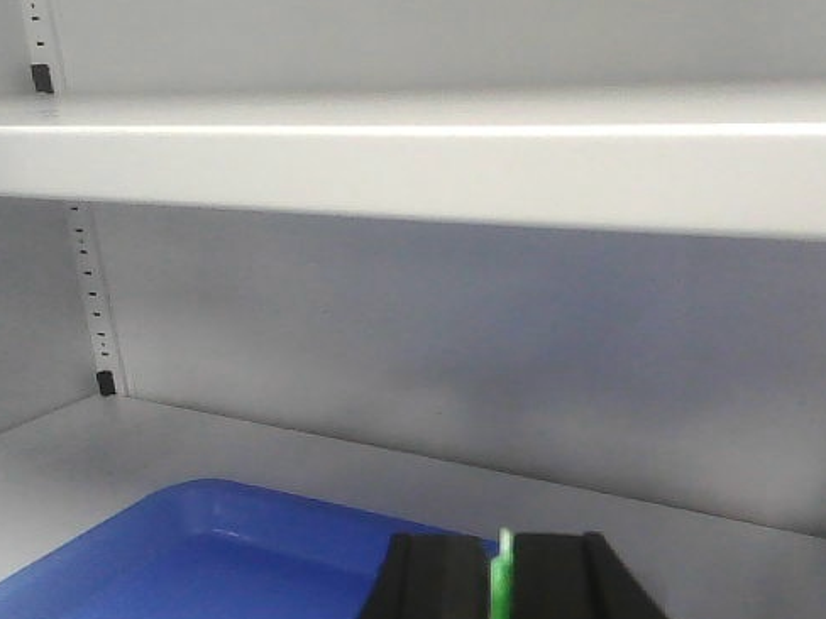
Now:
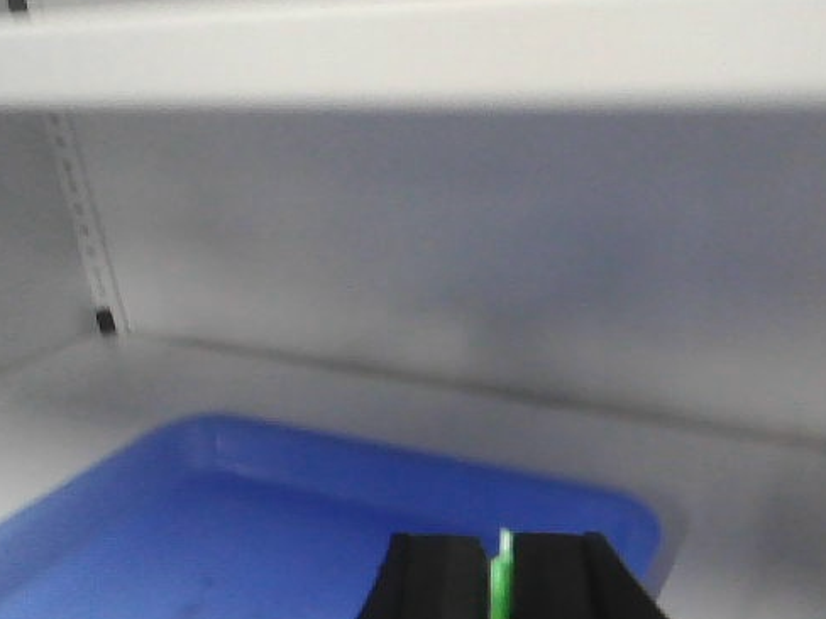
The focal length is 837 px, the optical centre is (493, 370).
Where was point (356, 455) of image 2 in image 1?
[350, 524]
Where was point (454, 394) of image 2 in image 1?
[445, 466]
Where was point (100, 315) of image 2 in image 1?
[101, 378]
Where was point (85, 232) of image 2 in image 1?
[92, 298]
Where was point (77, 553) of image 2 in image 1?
[72, 615]
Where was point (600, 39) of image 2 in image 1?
[592, 192]
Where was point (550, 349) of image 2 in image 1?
[540, 424]
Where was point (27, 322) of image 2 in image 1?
[30, 383]
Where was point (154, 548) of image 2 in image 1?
[148, 612]
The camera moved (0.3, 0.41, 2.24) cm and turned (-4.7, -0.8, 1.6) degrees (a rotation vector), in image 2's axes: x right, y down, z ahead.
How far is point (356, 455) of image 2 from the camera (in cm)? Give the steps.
In image 1: (350, 524)
Lens distortion: small
With the camera's turn undone = (350, 524) rotated by (4.7, 0.8, -1.6) degrees = (367, 457)
Parallax in x = 367 - 356 = 11 px
Pixels from centre = 367 - 493 = -126 px
Depth = (focal length · move right - pixels from centre · move ahead) / parallax = (837 · 0.3 - (-126) · 2.24) / 11 = (251.1 - (-282.24)) / 11 = 533.34 / 11 = 48.5 cm
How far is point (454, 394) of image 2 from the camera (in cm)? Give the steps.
In image 1: (445, 466)
Lens distortion: small
With the camera's turn undone = (445, 466) rotated by (4.7, 0.8, -1.6) degrees = (459, 398)
Parallax in x = 459 - 454 = 5 px, too small to triangulate
Depth by eye ≈ 62.2 cm
